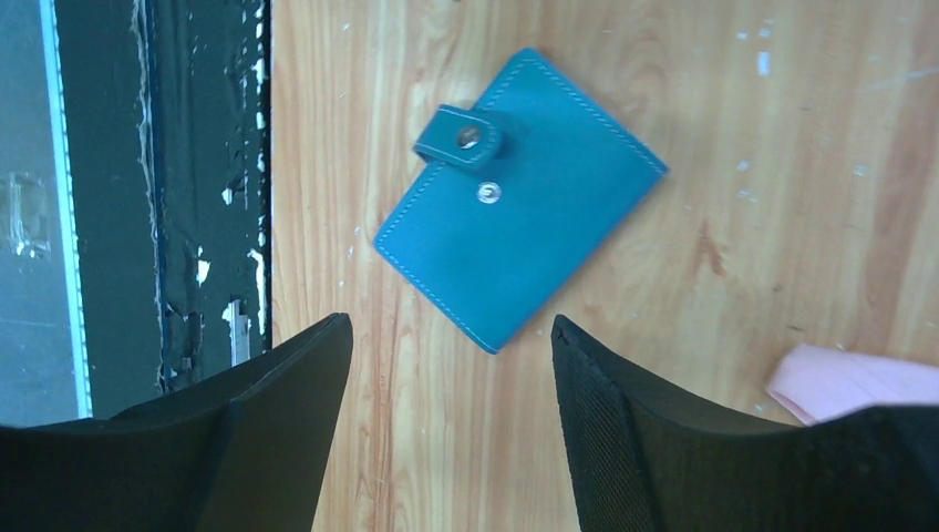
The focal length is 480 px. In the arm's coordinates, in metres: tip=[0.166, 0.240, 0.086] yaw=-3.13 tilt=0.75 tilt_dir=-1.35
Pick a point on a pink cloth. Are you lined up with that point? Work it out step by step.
Pink cloth: pixel (829, 382)
Where the gripper would land, going straight down: (475, 292)
Error right in the picture ≈ 0.138 m
Error up in the picture ≈ -0.030 m
Picture right, in the arm's axes = (cos(yaw), sin(yaw)) = (cos(-3.13), sin(-3.13)) = (-1.000, -0.012)
Picture up, in the arm's axes = (-sin(yaw), cos(yaw)) = (0.012, -1.000)
Move = error right * picture right + error up * picture up = 0.138 * (-1.000, -0.012) + (-0.030) * (0.012, -1.000) = (-0.138, 0.028) m
Target = tip + move = (0.166, 0.240) + (-0.138, 0.028) = (0.028, 0.268) m
Length of the move = sqrt((-0.138)^2 + 0.028^2) = 0.141 m
Lined up (within 0.02 m)? 0.141 >= 0.02, so no
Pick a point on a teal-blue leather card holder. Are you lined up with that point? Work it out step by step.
Teal-blue leather card holder: pixel (539, 172)
Where the gripper would land, going straight down: (475, 292)
Error right in the picture ≈ 0.026 m
Error up in the picture ≈ 0.050 m
Picture right, in the arm's axes = (cos(yaw), sin(yaw)) = (cos(-3.13), sin(-3.13)) = (-1.000, -0.012)
Picture up, in the arm's axes = (-sin(yaw), cos(yaw)) = (0.012, -1.000)
Move = error right * picture right + error up * picture up = 0.026 * (-1.000, -0.012) + 0.050 * (0.012, -1.000) = (-0.025, -0.050) m
Target = tip + move = (0.166, 0.240) + (-0.025, -0.050) = (0.141, 0.190) m
Length of the move = sqrt((-0.025)^2 + (-0.050)^2) = 0.056 m
Lined up (within 0.02 m)? 0.056 >= 0.02, so no
